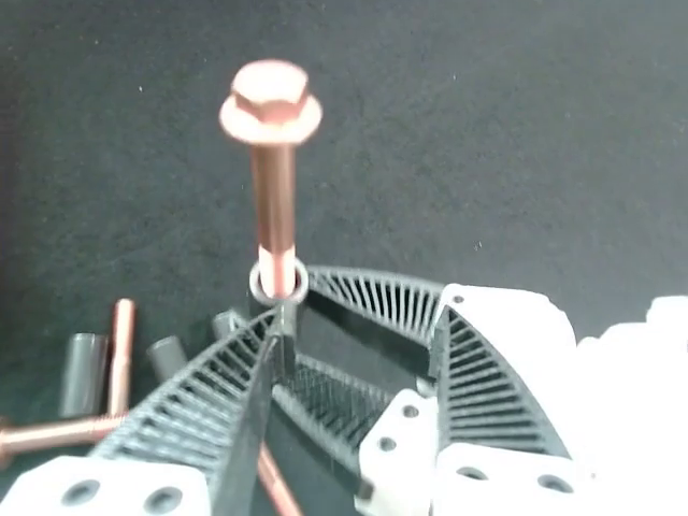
From this vantage point, how far off is the spot at <670, 240>?
=> ~35.8 centimeters
Camera-to-spot at <626, 51> range?
=> ~42.3 centimeters
What depth would a depth sensor at the camera report for the spot at <584, 210>?
=> ~34.7 centimeters
is the spot at <196, 443> further away than 4.8 centimeters from cam
=> Yes
From this vantage point, how far off is the spot at <452, 378>?
=> ~10.1 centimeters
What's the camera's distance to the spot at <118, 91>?
=> ~27.8 centimeters
How far apart are the spot at <196, 443> and the spot at <218, 292> in real space, point to point?
=> ~18.4 centimeters
